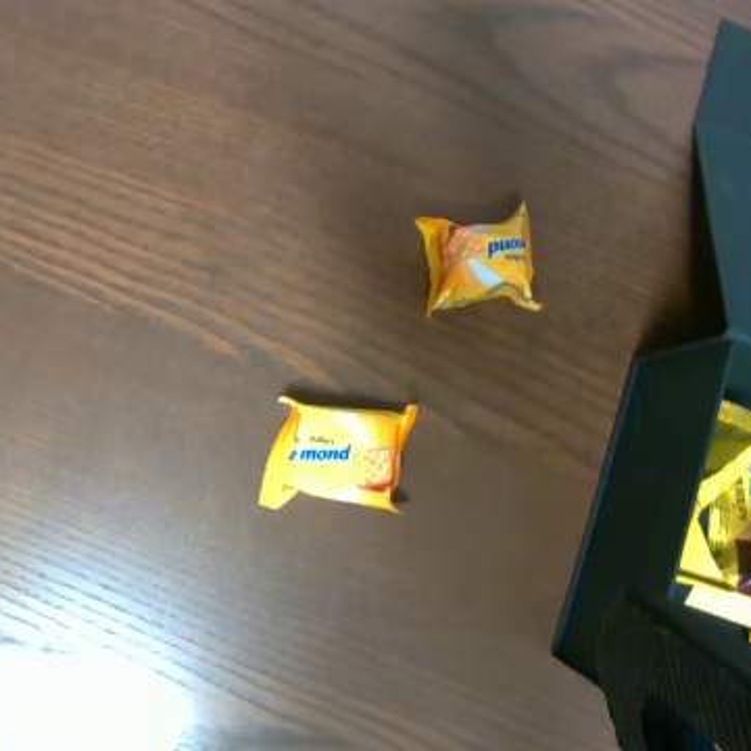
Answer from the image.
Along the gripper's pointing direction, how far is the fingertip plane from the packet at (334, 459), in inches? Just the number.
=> 9.3
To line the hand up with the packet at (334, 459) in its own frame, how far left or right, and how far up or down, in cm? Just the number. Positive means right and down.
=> (2.6, 12.7)
